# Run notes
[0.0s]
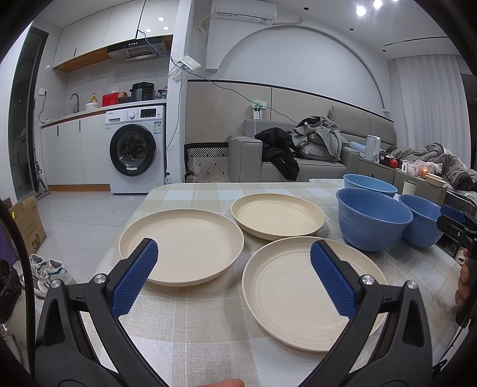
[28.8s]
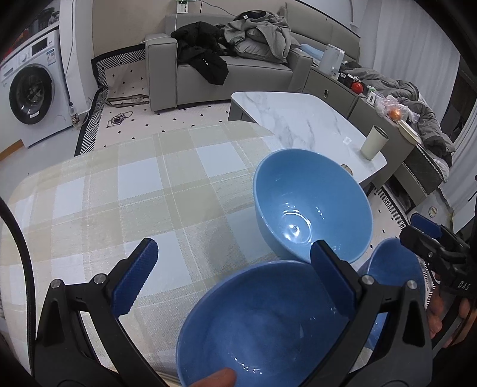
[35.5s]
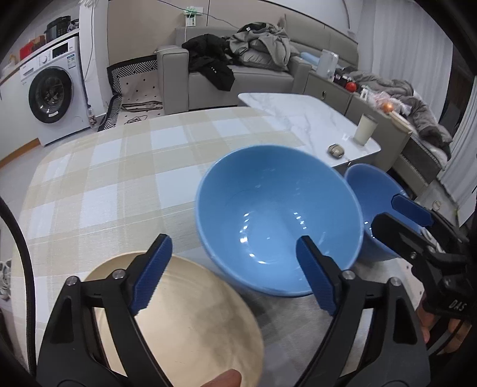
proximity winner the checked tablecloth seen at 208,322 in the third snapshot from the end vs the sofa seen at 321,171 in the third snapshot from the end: The checked tablecloth.
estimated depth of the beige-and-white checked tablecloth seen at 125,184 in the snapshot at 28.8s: 0.3 m.
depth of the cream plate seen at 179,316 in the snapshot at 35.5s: 0.2 m.
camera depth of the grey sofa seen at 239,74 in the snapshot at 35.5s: 1.6 m.
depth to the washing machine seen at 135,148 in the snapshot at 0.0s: 2.0 m.
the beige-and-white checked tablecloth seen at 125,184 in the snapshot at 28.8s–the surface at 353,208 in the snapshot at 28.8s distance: 0.4 m.
